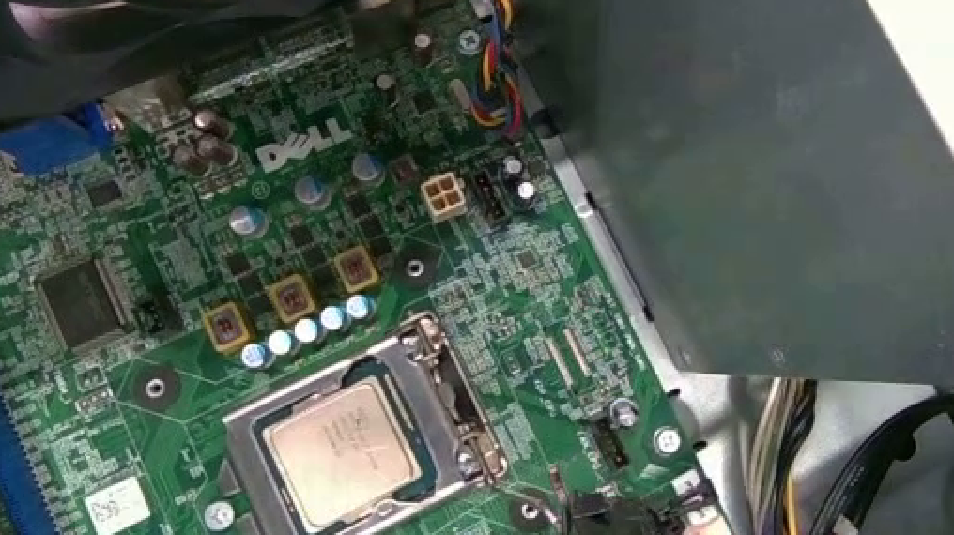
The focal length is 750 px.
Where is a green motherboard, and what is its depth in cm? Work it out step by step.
Location: (134, 271)
Edge pixels: (31, 457), (580, 228)
Size in the image = sqrt((580 - 31)**2 + (457 - 228)**2) = 595 px
Real size ~ 15.8 cm
Distance from the camera = focal length * real size / size in the image = 750 * 15.8 / 595 = 19.9 cm
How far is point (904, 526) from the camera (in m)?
0.234
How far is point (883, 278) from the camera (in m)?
0.109
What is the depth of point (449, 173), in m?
0.208
